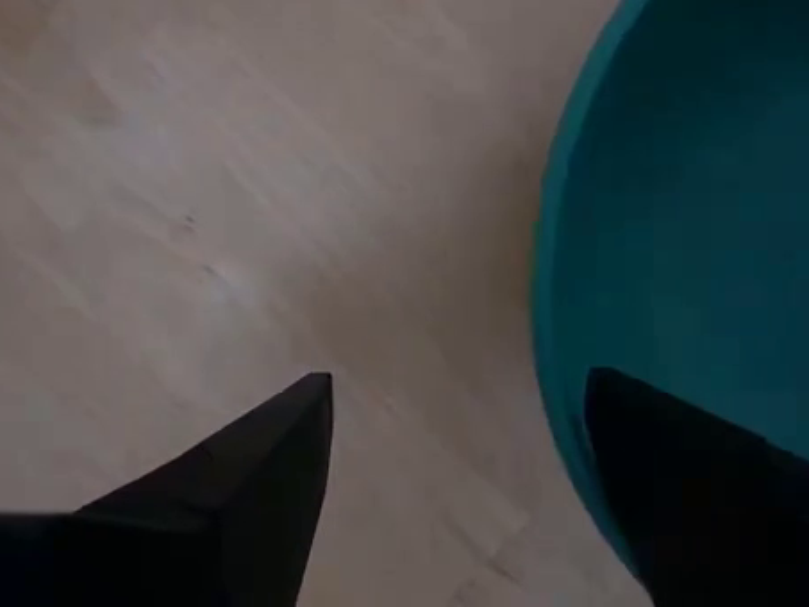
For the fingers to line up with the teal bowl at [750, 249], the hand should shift 8.0 cm right.
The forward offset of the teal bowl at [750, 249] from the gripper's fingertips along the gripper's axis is 4.8 cm.
